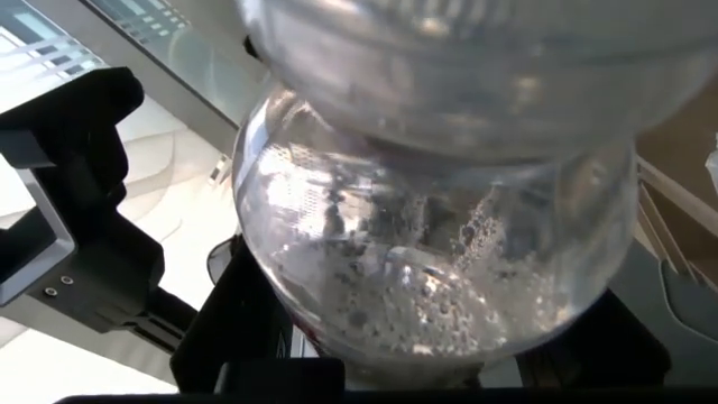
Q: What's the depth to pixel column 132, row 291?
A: 27.9 cm
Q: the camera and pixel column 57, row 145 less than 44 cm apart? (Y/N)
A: Y
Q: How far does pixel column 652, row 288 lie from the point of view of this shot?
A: 105.4 cm
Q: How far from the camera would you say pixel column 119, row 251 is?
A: 26.6 cm
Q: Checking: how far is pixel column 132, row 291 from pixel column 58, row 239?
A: 6.5 cm
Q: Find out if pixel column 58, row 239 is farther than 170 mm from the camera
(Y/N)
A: Y
